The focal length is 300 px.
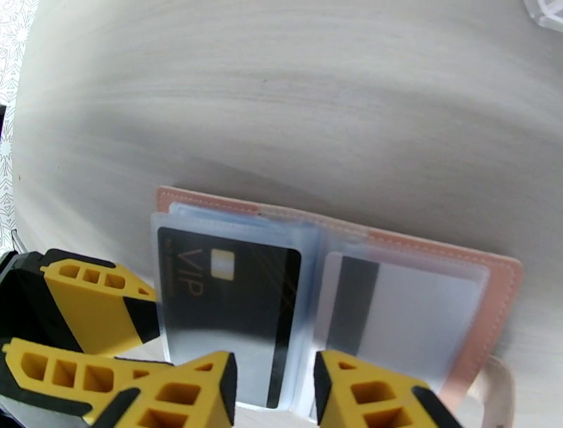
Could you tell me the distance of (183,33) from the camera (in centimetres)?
11.7

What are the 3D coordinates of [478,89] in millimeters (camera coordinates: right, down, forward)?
(64, -41, 71)

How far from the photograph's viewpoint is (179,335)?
112mm

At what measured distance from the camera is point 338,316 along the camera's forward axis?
102mm

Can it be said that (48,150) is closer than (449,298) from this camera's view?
No

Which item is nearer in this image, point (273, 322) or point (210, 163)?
point (273, 322)

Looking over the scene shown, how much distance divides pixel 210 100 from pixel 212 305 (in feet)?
0.28

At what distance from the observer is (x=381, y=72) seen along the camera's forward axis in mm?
85

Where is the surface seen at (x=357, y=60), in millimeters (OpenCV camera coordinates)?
(26, -53, 88)

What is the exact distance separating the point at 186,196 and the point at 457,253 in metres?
0.11

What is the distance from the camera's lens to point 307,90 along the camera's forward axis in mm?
98

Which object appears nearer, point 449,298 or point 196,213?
point 449,298

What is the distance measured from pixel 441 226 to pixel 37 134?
0.38 m

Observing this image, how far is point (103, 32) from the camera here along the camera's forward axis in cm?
14.9

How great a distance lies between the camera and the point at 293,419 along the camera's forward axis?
0.439ft

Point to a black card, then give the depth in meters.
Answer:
(232, 295), 0.103 meters

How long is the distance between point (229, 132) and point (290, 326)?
7.9 cm

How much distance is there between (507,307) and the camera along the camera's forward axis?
0.08m
